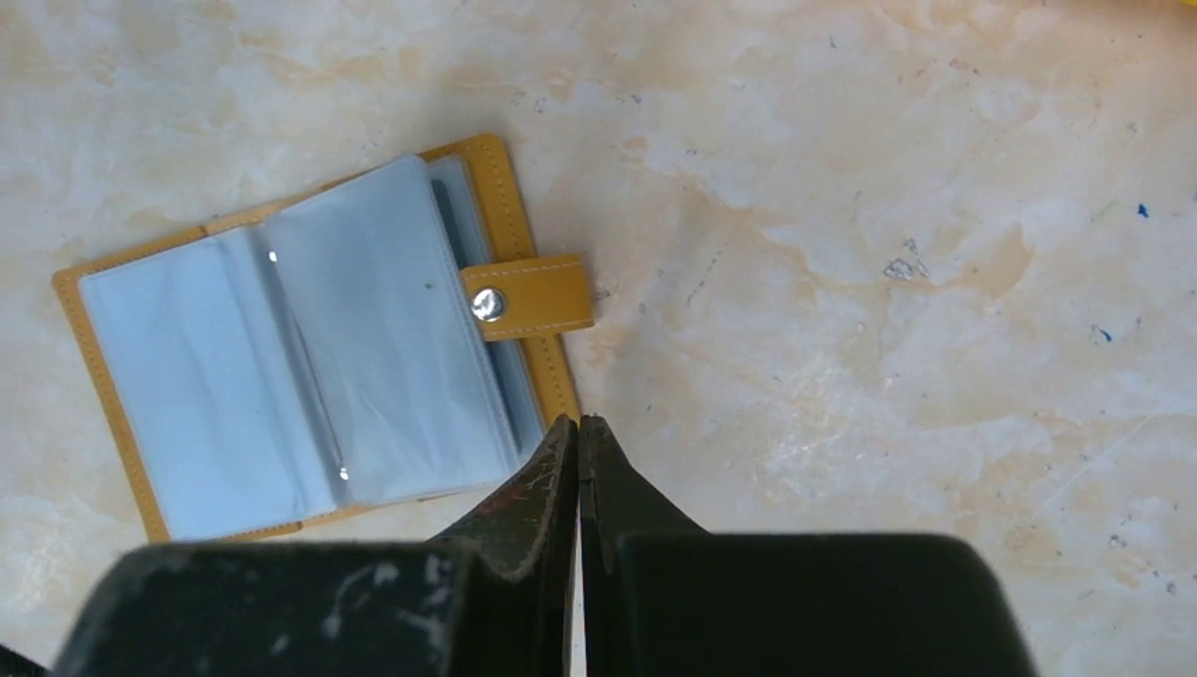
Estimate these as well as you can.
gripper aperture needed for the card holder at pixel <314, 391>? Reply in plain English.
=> roughly 97 millimetres
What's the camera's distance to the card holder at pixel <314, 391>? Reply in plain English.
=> Roughly 195 millimetres.
